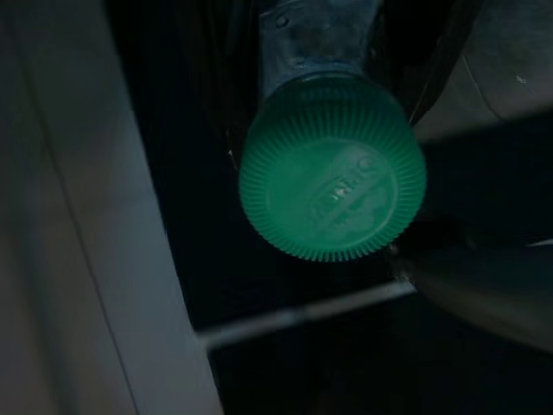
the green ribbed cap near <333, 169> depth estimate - 2.6 inches
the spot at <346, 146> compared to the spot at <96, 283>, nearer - The spot at <346, 146>
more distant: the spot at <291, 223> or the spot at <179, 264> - The spot at <179, 264>
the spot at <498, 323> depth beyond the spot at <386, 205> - 3.5 inches
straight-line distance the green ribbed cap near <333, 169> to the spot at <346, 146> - 0.2 inches
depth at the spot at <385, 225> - 2.8 inches
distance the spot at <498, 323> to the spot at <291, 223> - 5.5 inches
